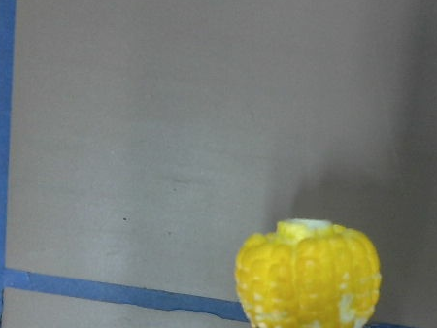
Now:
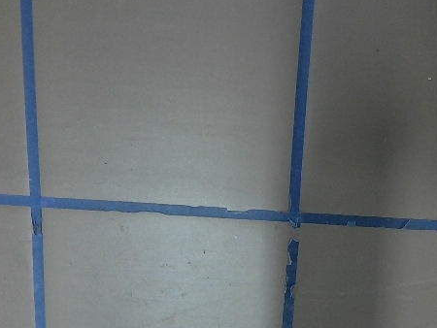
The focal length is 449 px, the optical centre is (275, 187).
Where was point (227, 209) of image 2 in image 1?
hidden
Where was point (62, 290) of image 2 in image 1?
out of view
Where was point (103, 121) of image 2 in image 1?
[128, 144]
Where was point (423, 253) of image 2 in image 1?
out of view
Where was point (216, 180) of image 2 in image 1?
hidden
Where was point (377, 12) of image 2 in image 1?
out of view
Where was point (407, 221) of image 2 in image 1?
out of view
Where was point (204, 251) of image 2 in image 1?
out of view
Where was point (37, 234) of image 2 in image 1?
out of view
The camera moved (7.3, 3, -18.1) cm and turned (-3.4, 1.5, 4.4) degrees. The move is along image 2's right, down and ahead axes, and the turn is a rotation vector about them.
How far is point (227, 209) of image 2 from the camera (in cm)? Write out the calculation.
Match in image 1: hidden, so can't triangulate
Depth by eye ≈ 40.9 cm
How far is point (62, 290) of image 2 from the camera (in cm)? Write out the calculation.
Match in image 1: out of view, so can't triangulate
Depth by eye ≈ 42.5 cm
